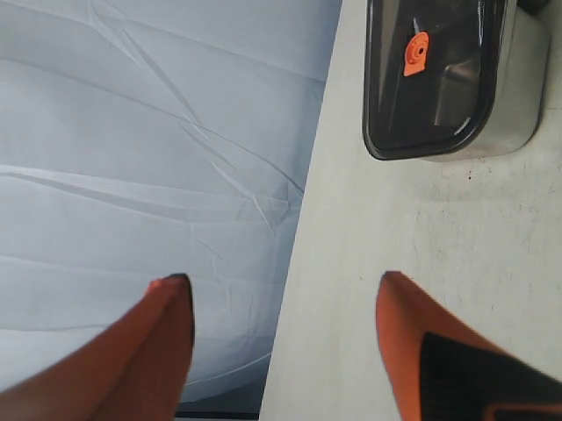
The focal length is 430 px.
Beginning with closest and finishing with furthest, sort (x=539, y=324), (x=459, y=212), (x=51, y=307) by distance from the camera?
(x=539, y=324) < (x=459, y=212) < (x=51, y=307)

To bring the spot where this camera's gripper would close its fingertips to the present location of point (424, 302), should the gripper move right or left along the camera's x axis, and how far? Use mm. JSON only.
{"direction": "right", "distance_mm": 31}

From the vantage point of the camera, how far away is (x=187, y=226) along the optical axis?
0.752 m

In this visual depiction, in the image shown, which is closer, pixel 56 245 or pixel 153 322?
pixel 153 322

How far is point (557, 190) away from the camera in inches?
12.33

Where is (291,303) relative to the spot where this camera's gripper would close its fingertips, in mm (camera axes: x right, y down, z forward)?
(17, 156, 594)

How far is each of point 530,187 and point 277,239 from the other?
522 mm

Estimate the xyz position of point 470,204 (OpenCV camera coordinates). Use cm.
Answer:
(17.0, 1.3, 38.9)

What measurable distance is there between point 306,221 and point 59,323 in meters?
0.418

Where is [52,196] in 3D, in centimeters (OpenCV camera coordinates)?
(-35.2, 1.0, 67.4)

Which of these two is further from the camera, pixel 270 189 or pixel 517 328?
pixel 270 189

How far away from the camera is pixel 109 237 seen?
705 mm

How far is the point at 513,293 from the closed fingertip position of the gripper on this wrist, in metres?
0.277

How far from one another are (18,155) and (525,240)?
669mm

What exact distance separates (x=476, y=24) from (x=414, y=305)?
29.8 cm

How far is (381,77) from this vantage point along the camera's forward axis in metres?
0.427

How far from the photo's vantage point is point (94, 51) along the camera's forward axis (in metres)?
0.694

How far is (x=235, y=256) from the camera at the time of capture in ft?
2.564

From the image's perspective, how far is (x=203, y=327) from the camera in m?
0.764

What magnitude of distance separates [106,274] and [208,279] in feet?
0.547

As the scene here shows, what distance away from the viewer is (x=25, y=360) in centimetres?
66.2

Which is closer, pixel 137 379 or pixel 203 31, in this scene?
pixel 137 379

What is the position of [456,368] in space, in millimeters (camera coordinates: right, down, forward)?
(29, 30, 73)

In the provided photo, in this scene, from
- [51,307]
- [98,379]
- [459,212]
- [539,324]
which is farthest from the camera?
[51,307]

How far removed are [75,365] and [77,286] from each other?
0.686 metres

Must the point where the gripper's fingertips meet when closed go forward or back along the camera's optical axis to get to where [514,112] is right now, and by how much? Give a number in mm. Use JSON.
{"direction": "forward", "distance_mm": 201}

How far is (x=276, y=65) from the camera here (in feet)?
2.619
